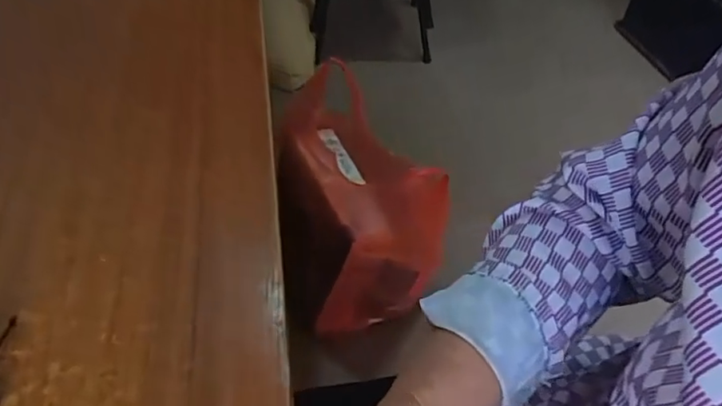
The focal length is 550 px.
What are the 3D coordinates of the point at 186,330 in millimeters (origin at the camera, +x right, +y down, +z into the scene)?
(-125, 91, 397)

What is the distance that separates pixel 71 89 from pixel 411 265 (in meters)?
0.588

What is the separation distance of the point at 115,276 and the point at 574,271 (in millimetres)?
324

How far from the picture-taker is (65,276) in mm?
417

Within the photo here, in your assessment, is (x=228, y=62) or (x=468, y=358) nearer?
(x=468, y=358)

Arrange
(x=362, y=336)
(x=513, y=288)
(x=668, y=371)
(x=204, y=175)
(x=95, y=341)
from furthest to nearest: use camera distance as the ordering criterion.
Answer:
1. (x=362, y=336)
2. (x=204, y=175)
3. (x=95, y=341)
4. (x=513, y=288)
5. (x=668, y=371)

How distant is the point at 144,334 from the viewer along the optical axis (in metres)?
0.390

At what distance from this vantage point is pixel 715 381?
189mm

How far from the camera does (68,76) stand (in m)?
0.584

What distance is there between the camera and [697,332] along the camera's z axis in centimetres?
19.6

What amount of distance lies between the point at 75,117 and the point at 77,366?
0.274 metres

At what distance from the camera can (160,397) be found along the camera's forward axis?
35.8 cm

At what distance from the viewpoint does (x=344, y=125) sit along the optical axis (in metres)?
1.136

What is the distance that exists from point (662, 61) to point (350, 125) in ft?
3.218

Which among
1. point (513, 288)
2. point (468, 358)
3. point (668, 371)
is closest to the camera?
point (668, 371)

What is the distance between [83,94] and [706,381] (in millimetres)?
573

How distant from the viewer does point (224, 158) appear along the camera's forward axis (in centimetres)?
53.3

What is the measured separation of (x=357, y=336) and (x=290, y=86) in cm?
83.6

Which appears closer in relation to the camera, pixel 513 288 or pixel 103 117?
pixel 513 288

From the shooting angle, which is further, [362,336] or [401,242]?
[362,336]

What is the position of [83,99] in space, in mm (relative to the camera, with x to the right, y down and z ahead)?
(-280, -104, 559)

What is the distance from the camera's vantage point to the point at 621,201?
30.6 centimetres

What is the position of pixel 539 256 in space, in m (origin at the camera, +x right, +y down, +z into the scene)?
(0.101, 0.031, 0.314)
